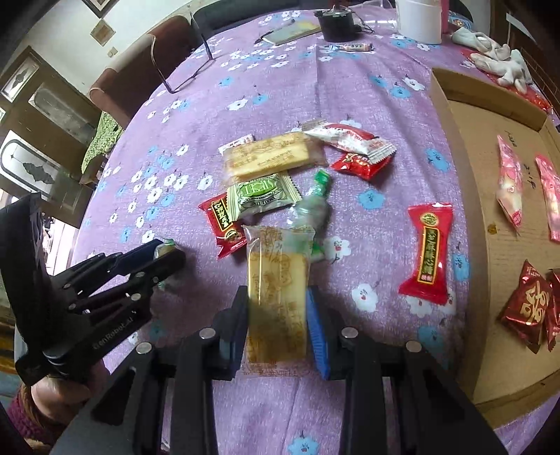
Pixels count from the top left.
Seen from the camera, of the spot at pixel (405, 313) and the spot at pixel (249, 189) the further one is the spot at pixel (249, 189).
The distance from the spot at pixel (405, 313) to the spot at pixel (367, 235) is 6.1cm.
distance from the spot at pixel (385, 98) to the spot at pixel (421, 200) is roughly 12.1cm
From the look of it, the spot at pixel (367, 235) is 14.2cm from the camera.
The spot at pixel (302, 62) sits 23.1cm from the camera.
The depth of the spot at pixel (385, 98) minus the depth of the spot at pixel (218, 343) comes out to 9.4cm.
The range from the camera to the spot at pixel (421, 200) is 13.1cm.
